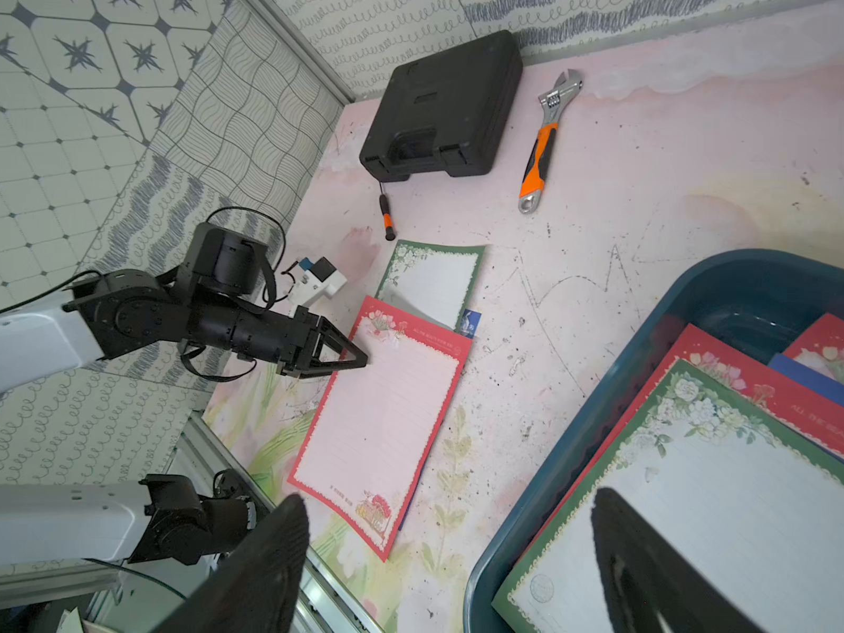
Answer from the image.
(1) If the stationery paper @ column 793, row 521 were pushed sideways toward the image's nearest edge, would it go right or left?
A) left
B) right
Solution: B
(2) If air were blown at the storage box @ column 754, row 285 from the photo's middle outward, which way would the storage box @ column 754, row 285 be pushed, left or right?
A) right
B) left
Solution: A
